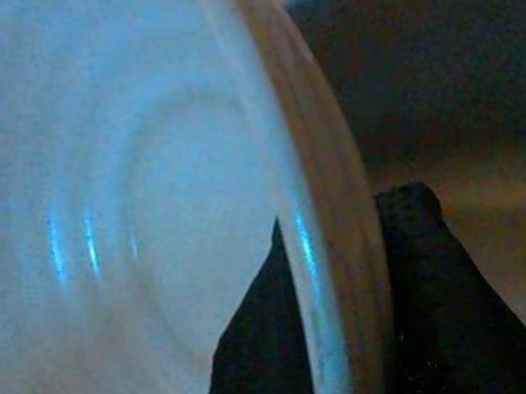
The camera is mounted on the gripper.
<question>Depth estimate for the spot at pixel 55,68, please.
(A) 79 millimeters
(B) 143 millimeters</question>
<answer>B</answer>
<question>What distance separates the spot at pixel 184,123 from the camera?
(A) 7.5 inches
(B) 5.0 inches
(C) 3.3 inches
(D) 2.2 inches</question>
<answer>B</answer>
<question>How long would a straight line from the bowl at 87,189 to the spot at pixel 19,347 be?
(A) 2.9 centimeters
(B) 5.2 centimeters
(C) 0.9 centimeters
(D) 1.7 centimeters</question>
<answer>B</answer>
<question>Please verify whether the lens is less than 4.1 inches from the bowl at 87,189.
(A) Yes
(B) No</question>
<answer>B</answer>
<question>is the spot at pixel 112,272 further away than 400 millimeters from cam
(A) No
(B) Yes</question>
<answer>A</answer>
